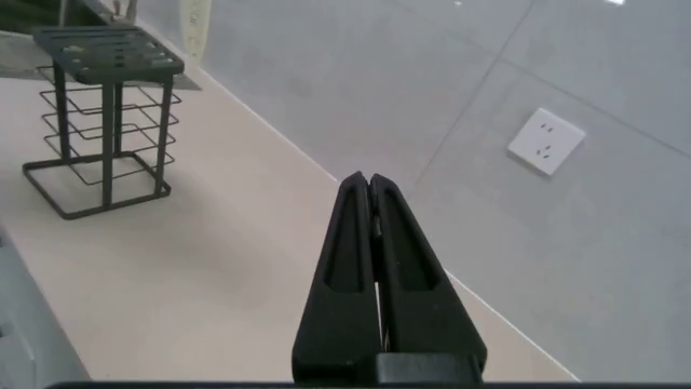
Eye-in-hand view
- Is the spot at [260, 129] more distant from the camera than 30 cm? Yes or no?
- Yes
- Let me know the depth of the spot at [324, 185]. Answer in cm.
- 68.6 cm
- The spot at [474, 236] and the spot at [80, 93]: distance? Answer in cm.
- 73.4 cm
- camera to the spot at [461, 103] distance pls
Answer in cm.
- 58.5 cm
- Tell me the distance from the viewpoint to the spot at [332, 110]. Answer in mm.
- 760 mm
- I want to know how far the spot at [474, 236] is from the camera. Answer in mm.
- 616 mm
